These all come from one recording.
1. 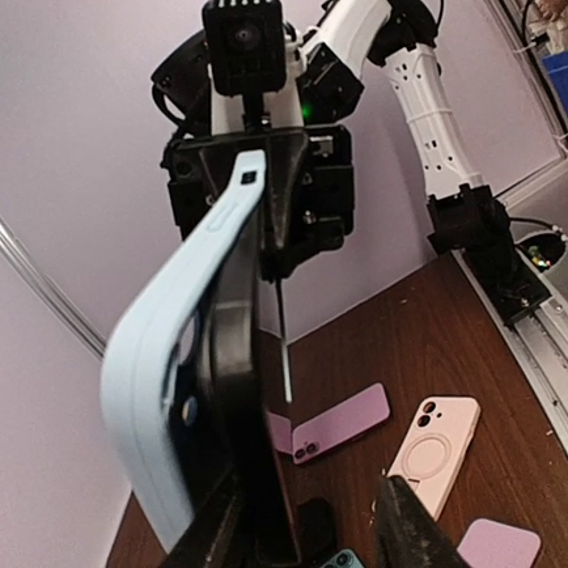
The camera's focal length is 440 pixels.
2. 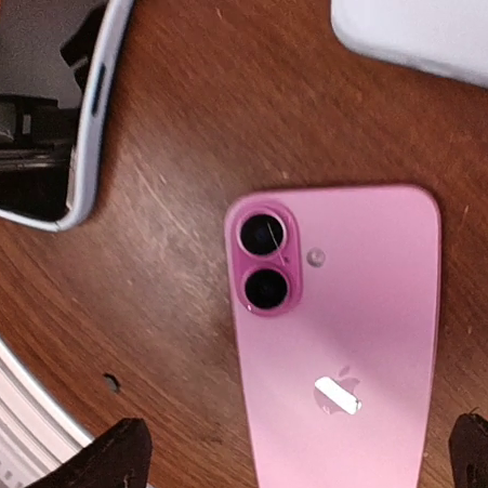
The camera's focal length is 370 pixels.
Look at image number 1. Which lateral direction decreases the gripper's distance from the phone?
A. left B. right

B

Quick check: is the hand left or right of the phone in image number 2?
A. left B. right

A

